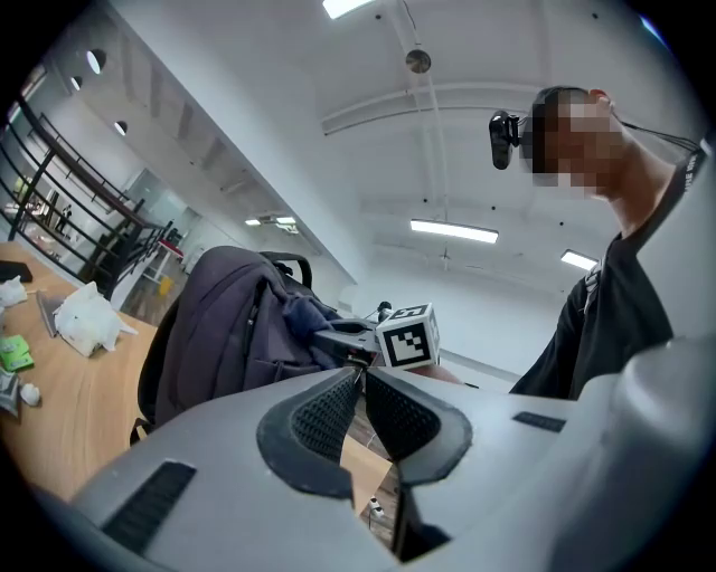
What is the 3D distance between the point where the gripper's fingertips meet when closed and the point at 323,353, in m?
0.167

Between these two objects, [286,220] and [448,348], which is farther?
[286,220]

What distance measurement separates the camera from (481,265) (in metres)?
2.821

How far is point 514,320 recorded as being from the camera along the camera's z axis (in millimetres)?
2485

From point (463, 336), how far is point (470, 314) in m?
0.452

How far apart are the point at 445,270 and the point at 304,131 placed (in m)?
3.582

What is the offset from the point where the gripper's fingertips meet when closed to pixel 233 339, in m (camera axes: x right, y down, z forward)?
(-0.134, 0.001, 0.032)

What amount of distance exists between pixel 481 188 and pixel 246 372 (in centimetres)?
288.1

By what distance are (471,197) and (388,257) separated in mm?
2307

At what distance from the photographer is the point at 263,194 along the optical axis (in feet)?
13.553

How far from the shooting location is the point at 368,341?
234 mm

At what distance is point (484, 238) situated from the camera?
190.2cm

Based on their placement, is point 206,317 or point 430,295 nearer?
point 206,317

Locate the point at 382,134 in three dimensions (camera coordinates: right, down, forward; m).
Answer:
(0.306, -2.059, 1.856)

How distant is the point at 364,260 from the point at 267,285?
12.327 ft

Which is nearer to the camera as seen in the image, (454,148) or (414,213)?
(454,148)

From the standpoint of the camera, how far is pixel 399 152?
6.613ft

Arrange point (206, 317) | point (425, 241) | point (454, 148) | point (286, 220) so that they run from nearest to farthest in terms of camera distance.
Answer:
point (206, 317)
point (454, 148)
point (425, 241)
point (286, 220)

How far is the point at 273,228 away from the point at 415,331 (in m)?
6.384

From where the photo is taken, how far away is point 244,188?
4.146 m

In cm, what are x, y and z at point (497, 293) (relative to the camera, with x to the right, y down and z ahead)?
(270.0, 17.0, 278.9)

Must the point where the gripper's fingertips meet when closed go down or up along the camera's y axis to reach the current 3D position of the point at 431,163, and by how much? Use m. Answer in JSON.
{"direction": "up", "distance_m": 1.699}

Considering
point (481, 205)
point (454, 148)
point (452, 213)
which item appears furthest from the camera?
point (452, 213)

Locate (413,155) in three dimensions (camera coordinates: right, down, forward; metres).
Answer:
(0.750, -1.805, 1.971)

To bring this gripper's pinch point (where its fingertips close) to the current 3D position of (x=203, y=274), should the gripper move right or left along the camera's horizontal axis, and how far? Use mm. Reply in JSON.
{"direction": "left", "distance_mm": 182}

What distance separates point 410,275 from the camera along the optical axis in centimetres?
368.9

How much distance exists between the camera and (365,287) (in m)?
3.999
